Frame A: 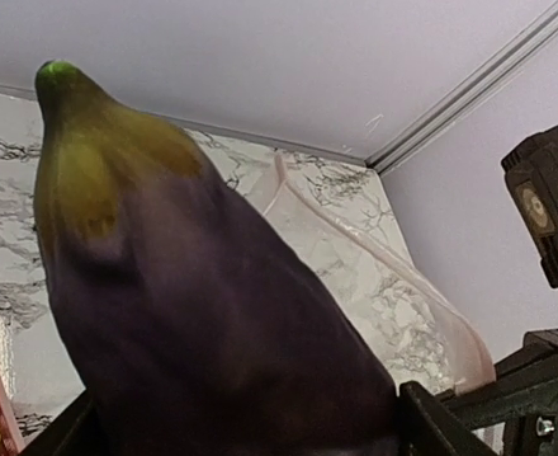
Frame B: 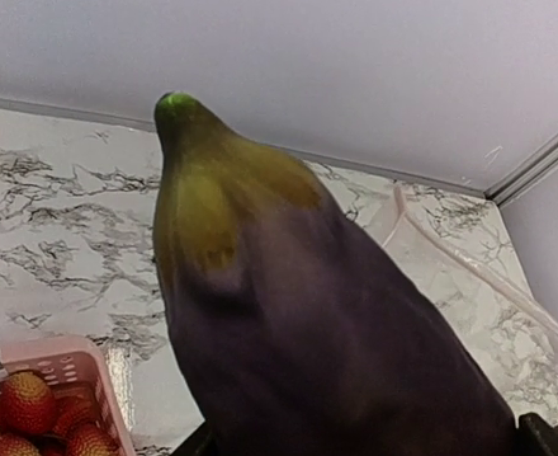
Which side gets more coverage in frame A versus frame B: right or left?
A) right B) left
A)

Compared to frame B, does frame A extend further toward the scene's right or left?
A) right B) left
A)

